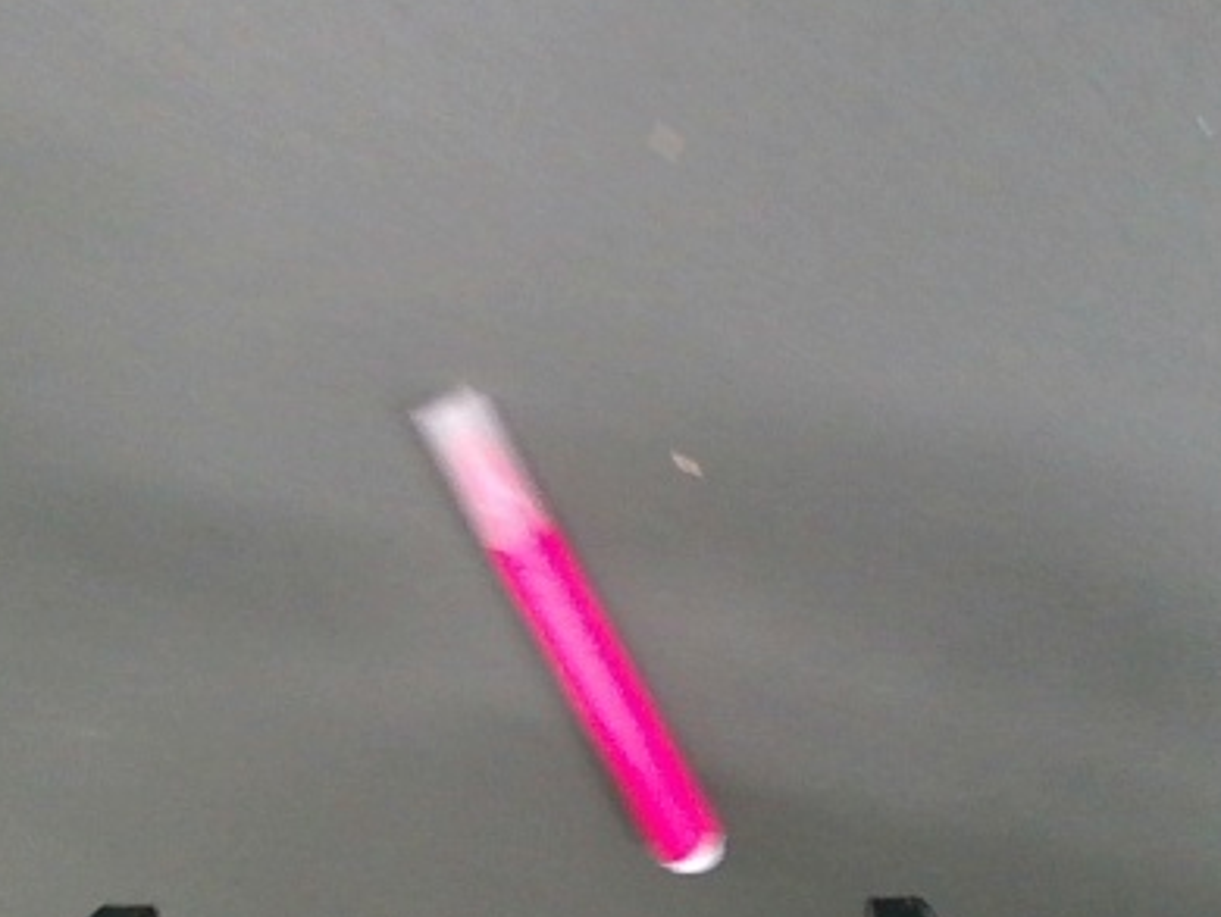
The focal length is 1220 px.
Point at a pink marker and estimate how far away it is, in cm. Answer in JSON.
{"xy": [483, 471], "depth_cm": 27.9}
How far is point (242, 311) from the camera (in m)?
0.277
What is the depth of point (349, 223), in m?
0.270
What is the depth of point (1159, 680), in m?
0.292
